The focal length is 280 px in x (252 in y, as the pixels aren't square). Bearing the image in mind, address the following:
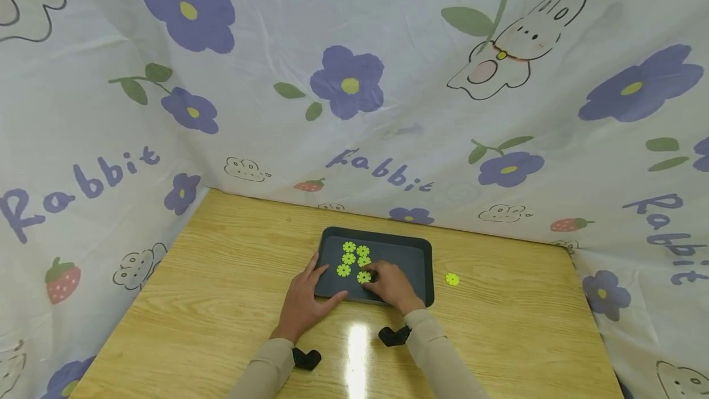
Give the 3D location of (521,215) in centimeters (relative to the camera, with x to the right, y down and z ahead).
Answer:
(38.9, 4.1, 63.6)

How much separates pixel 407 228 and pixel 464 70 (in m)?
0.464

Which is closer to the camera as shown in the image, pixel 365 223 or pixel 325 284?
pixel 325 284

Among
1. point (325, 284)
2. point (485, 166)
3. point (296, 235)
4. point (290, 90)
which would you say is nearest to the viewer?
point (290, 90)

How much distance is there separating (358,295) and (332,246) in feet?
0.461

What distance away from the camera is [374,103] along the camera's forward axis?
42.1 cm

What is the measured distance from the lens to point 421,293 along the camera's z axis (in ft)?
2.036

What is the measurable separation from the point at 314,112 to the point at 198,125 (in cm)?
24.7

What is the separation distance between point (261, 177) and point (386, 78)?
40.5 centimetres

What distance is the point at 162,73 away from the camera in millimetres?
464

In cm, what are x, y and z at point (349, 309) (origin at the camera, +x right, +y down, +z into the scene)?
(-1.0, 25.8, 59.0)

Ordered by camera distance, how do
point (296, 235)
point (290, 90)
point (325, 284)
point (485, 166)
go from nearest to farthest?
1. point (290, 90)
2. point (485, 166)
3. point (325, 284)
4. point (296, 235)

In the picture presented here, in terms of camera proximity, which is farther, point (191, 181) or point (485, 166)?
point (191, 181)

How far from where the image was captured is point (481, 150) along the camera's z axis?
0.474m

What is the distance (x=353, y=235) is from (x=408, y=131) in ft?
1.100

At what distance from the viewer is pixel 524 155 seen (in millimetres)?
488

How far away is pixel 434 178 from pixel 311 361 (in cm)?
45.1

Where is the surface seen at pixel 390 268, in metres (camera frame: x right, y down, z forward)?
(0.072, 0.155, 0.559)

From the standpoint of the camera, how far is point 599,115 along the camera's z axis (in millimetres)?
400

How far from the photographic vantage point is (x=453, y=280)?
2.142 ft

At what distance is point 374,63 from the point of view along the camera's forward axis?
37.7 cm

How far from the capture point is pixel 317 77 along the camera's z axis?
16.45 inches

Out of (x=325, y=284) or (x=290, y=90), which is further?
(x=325, y=284)
